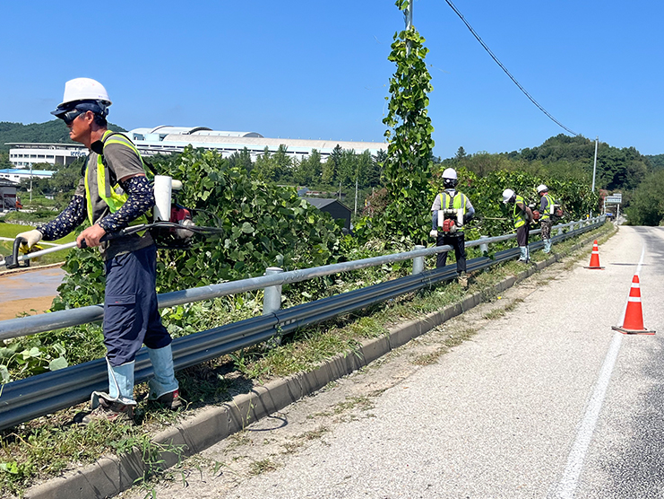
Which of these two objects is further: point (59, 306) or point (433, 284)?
point (433, 284)

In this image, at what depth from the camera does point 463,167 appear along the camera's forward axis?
2100 centimetres

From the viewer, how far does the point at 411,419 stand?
18.0ft

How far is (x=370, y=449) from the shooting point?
4829 mm

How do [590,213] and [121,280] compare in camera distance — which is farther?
[590,213]

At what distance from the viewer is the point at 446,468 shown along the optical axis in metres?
4.48

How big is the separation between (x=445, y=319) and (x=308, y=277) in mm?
3446

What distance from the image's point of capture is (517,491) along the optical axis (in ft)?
13.5

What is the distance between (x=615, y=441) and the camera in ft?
16.5

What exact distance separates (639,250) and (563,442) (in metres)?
25.0

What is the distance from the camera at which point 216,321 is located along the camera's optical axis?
6.74 metres

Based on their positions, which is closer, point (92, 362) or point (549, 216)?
point (92, 362)

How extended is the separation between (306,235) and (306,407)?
3396 millimetres

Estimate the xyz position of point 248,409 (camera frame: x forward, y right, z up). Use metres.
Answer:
(5.22, -0.63, -1.22)

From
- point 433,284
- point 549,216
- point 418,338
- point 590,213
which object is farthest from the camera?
point 590,213

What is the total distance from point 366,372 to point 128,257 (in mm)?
3402

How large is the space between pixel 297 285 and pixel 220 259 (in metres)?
1.06

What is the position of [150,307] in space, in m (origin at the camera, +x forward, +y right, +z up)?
(4.42, -1.16, -0.37)

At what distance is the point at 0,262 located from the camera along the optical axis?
409 cm

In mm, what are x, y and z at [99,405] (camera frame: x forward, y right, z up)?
(4380, -1475, -986)

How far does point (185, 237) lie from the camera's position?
438cm

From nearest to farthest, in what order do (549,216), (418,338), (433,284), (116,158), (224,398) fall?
(116,158) < (224,398) < (418,338) < (433,284) < (549,216)

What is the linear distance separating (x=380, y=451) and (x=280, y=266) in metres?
3.53
